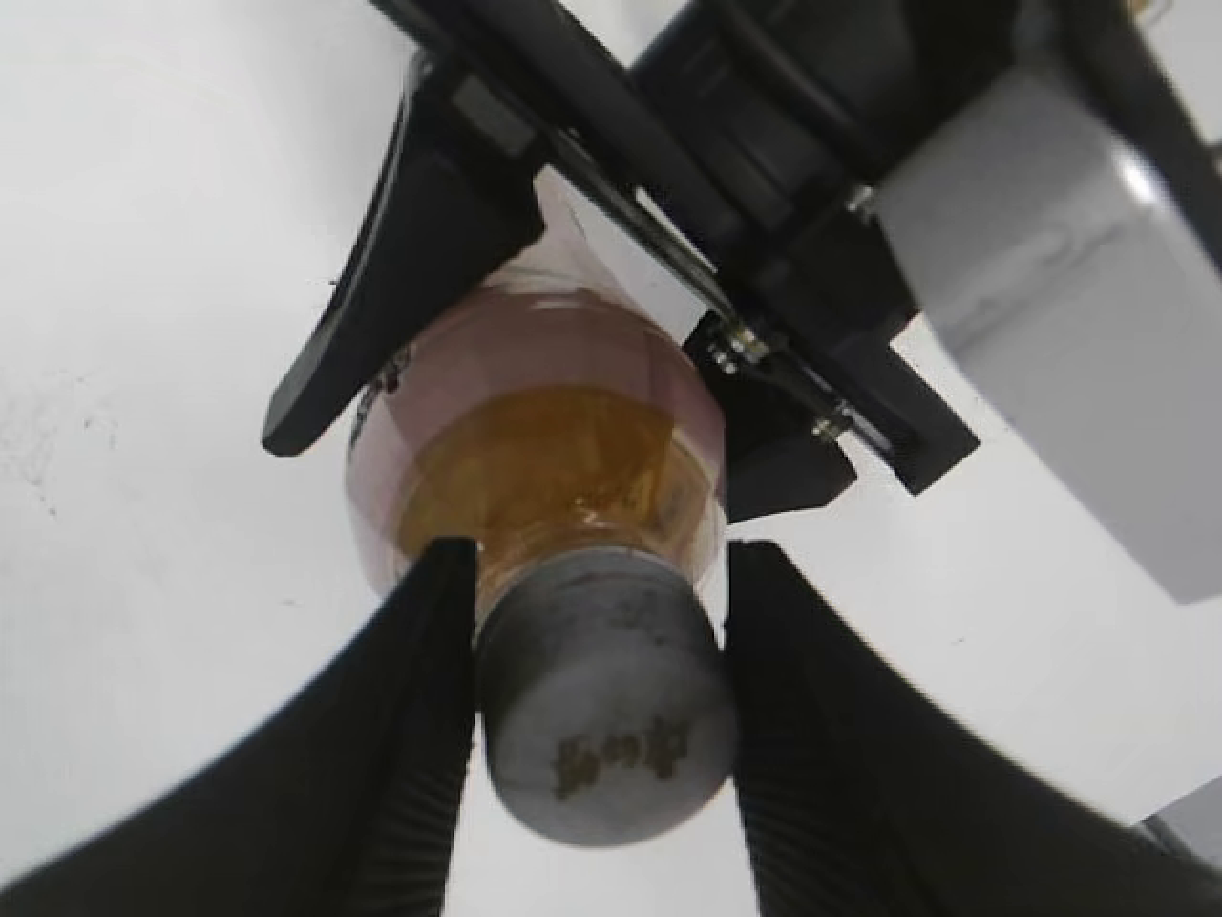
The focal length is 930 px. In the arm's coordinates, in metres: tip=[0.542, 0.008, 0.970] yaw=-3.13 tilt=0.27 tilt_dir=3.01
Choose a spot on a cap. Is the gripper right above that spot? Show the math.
Cap: at (610, 723)
Spot straight below the gripper: (607, 619)
Gap right in the image ≈ -0.007 m
Gap up in the image ≈ 0.008 m (measured in the arm's xy plane; from this camera angle, the point appears below the landing spot)
Image right, in the arm's axes = (cos(yaw), sin(yaw)) = (cos(-3.13), sin(-3.13)) = (-1.000, -0.012)
Image up, in the arm's axes = (-sin(yaw), cos(yaw)) = (0.012, -1.000)
Move = gap right * image right + gap up * image up = -0.007 * (-1.000, -0.012) + 0.008 * (0.012, -1.000) = (0.007, -0.008) m
New position = tip + move = (0.542, 0.008) + (0.007, -0.008) = (0.549, 0.000) m
Distance to move = sqrt(0.007^2 + (-0.008)^2) = 0.011 m
Lined up (within 0.02 m)? 0.011 < 0.02, so yes
